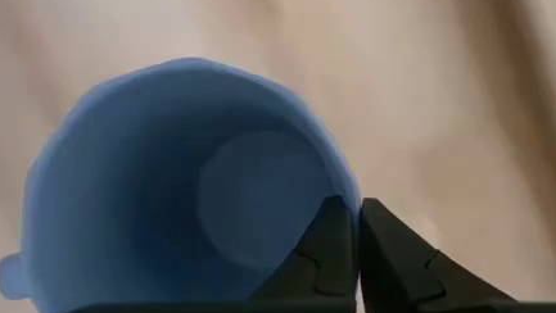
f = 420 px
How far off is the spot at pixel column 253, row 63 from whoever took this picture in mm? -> Along the camera's viewing axis, the spot at pixel column 253, row 63 is 252 mm out.
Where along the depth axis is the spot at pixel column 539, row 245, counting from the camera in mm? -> From the lens, the spot at pixel column 539, row 245 is about 287 mm away.
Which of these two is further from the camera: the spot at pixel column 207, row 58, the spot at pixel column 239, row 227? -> Out of the spot at pixel column 207, row 58 and the spot at pixel column 239, row 227, the one further from the camera is the spot at pixel column 207, row 58.
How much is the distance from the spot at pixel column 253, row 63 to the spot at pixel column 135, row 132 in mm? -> The spot at pixel column 135, row 132 lies at a distance from the spot at pixel column 253, row 63 of about 136 mm.
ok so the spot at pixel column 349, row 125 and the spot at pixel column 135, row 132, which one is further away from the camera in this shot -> Out of the spot at pixel column 349, row 125 and the spot at pixel column 135, row 132, the one further from the camera is the spot at pixel column 349, row 125.
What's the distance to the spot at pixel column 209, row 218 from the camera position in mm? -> The camera sees the spot at pixel column 209, row 218 at a depth of 167 mm.
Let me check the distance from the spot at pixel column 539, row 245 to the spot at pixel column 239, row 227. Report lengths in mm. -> From the spot at pixel column 539, row 245 to the spot at pixel column 239, row 227 it is 243 mm.
